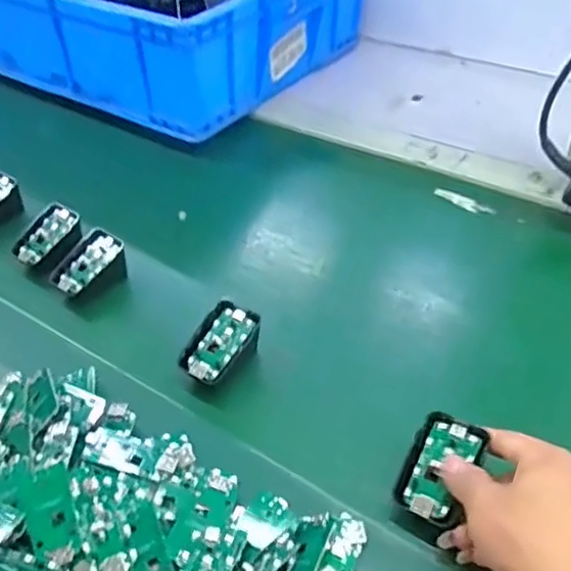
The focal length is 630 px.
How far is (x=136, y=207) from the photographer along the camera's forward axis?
1012 mm

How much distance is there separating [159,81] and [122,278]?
0.897 feet

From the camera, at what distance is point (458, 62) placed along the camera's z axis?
947 millimetres

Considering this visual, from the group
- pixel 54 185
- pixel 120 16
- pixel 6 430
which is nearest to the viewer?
pixel 6 430

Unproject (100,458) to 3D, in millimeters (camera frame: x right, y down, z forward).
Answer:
(-125, 116, 414)

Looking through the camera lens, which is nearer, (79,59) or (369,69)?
(79,59)

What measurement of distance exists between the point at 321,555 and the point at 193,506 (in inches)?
3.47

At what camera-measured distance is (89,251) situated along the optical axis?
0.58 meters

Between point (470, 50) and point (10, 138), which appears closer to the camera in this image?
point (470, 50)

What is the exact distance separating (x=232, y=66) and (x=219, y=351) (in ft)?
1.31

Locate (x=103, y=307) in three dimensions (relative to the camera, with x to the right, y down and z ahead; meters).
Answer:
(-0.170, 0.021, 0.580)

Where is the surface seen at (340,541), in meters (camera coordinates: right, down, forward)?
(0.033, 0.158, 0.388)

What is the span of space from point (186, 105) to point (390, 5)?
398 millimetres

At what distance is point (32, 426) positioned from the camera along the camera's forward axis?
0.44 metres

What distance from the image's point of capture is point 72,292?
0.56 metres

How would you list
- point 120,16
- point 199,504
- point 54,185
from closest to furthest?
point 199,504
point 120,16
point 54,185

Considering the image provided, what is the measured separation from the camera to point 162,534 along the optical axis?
383 mm

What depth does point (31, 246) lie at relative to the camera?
602 millimetres

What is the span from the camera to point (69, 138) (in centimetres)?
108.2

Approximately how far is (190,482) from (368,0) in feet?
2.59

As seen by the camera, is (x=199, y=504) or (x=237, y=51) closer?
(x=199, y=504)

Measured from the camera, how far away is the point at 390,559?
0.39 metres

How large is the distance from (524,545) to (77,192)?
898mm
